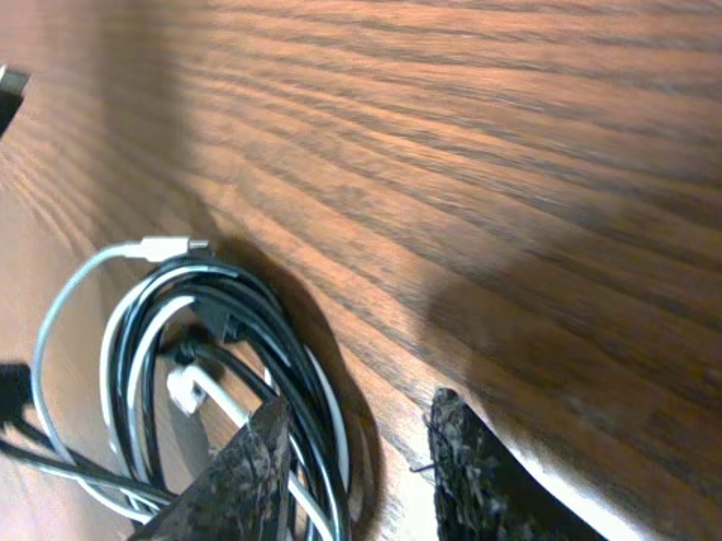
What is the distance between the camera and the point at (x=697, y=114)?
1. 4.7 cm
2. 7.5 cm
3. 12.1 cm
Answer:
2
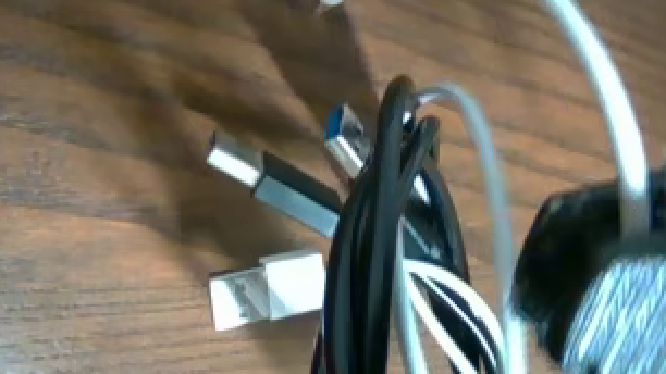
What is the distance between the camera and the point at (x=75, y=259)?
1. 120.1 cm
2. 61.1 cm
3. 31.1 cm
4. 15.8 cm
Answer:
4
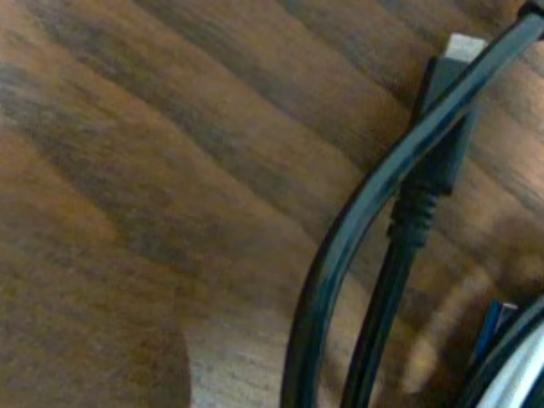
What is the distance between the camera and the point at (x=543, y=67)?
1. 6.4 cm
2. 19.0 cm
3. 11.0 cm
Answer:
3
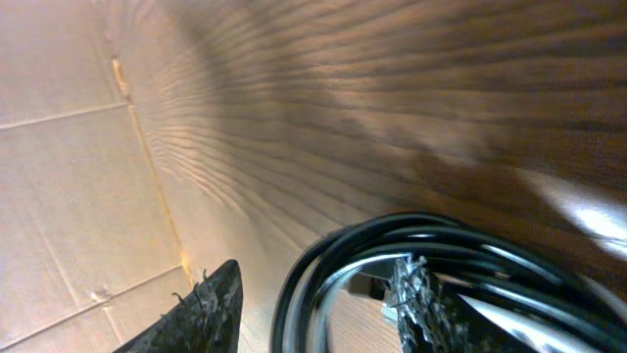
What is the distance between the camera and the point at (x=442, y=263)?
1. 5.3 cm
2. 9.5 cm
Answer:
2
